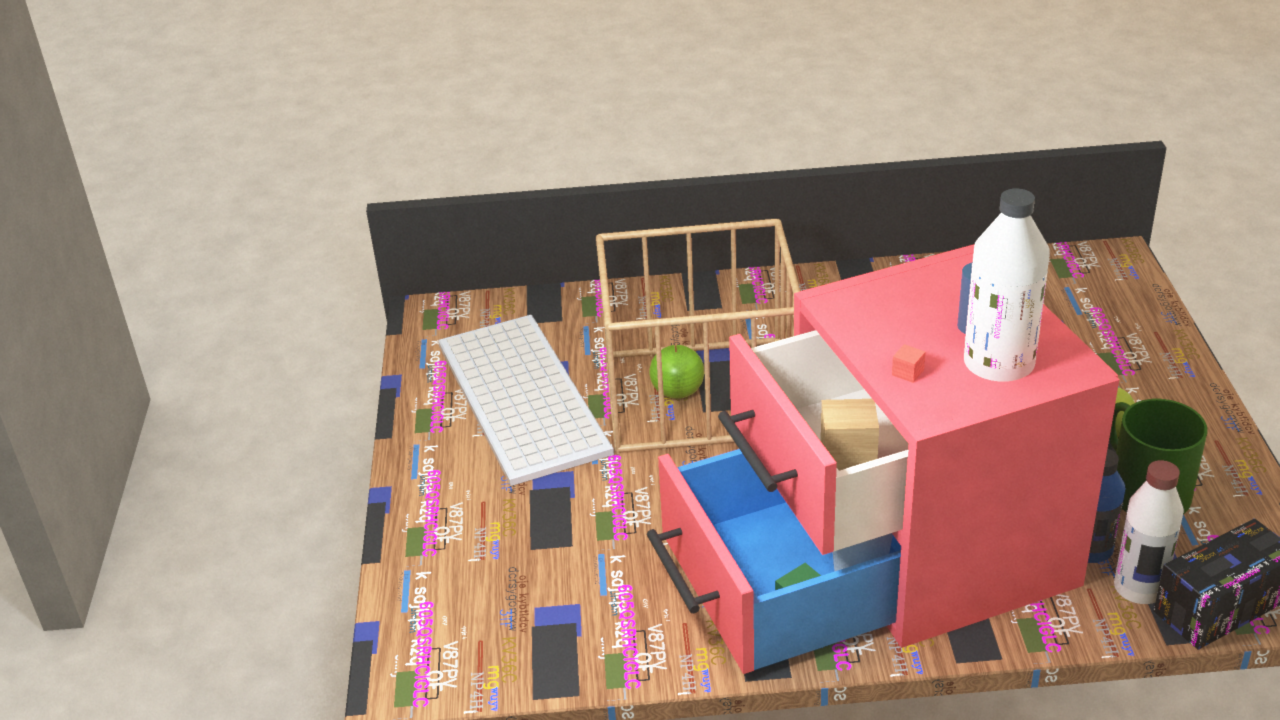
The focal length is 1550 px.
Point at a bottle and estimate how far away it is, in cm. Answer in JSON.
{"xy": [1149, 534], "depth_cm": 156.3}
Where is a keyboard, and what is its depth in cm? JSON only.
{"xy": [524, 400], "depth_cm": 191.7}
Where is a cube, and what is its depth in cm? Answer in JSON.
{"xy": [908, 363], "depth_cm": 148.0}
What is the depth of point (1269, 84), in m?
3.748
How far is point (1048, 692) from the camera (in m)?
2.314
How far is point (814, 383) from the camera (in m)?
1.659
